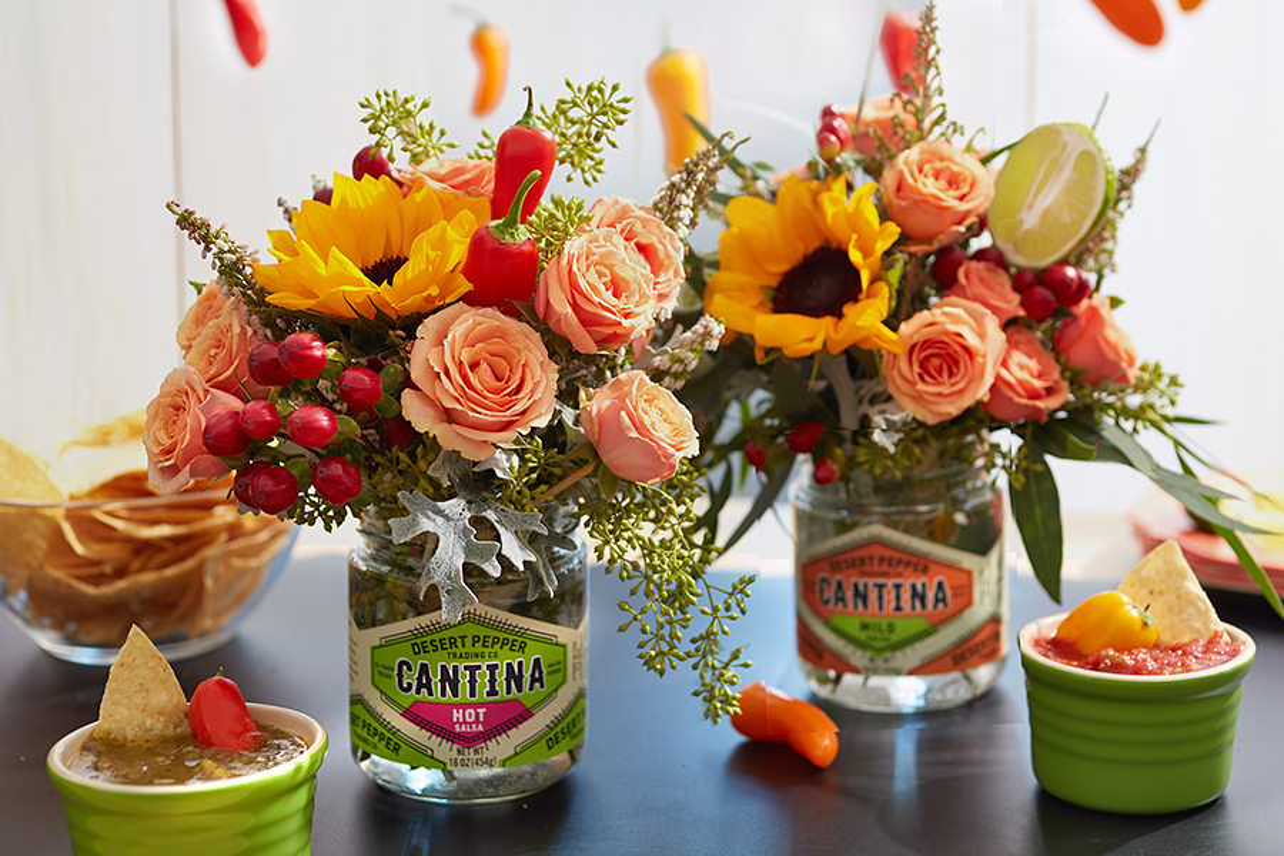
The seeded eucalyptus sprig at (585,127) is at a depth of 0.690 metres.
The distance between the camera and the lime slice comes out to 0.771 metres.
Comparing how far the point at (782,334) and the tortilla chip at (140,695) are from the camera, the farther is the point at (782,334).
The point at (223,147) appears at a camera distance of 1.116 metres.
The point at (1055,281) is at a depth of 0.775 metres.
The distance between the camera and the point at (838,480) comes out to 0.811 metres.
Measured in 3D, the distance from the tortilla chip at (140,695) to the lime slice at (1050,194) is 0.429 metres.
